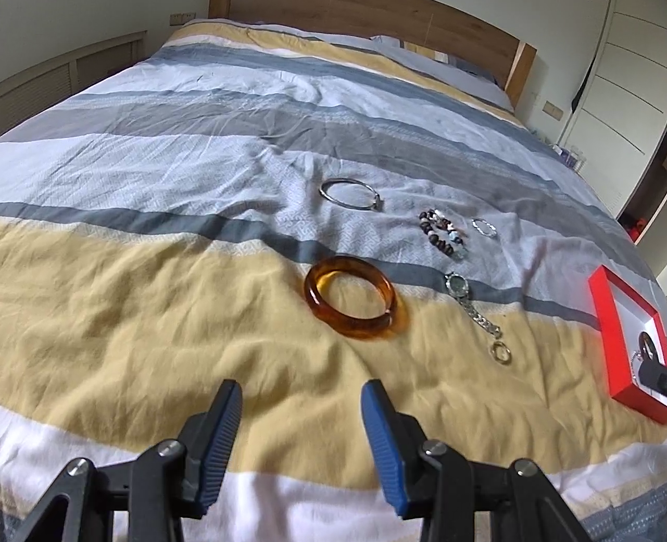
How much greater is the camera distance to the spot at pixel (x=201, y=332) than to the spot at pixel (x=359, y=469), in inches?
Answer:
That's about 1.6in.
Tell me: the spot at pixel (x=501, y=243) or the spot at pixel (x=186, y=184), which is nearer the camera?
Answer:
That's the spot at pixel (x=186, y=184).
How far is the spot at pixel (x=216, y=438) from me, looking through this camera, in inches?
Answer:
It's roughly 3.0in from the lens.
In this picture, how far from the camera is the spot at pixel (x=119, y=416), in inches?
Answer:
Its depth is about 5.4in.
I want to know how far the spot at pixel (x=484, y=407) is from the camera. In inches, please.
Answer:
Its depth is about 7.6in.
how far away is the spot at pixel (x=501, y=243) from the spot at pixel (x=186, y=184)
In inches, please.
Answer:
Roughly 15.0in.
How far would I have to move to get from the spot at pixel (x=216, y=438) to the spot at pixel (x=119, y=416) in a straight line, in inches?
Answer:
Best guess: 4.5in.
